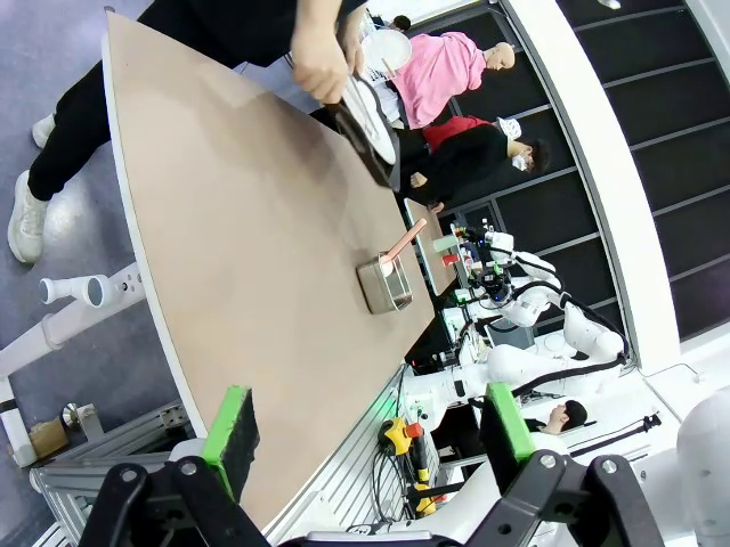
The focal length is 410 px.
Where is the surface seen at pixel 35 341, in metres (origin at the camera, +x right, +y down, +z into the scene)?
(-0.652, 0.122, 0.634)

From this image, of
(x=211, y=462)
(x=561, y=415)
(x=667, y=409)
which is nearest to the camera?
(x=211, y=462)

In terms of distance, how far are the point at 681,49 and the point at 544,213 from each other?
9.319 feet

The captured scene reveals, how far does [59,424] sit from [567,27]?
5406 mm

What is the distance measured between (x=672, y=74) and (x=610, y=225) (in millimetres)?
2059

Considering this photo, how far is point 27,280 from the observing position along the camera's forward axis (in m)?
0.890

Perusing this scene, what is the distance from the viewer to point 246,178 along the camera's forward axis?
0.544m

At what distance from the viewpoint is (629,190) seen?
13.238 ft

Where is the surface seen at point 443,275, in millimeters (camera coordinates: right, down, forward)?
(527, -30, 2735)

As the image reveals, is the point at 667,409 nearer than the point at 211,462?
No

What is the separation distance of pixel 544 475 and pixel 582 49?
5173mm

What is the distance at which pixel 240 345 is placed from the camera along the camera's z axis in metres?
0.424

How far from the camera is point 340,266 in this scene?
759 mm

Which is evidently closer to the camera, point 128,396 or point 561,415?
point 128,396

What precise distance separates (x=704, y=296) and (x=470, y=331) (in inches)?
148.74

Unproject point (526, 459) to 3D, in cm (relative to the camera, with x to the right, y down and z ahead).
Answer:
(4.5, 5.0, 10.1)

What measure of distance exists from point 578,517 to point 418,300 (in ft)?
3.801

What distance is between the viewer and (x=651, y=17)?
330.6cm

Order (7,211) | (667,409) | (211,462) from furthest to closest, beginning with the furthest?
1. (667,409)
2. (7,211)
3. (211,462)

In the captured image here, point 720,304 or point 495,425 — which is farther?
point 720,304

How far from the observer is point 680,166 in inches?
146.66

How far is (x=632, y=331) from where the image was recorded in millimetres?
4414

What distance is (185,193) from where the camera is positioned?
1.358ft
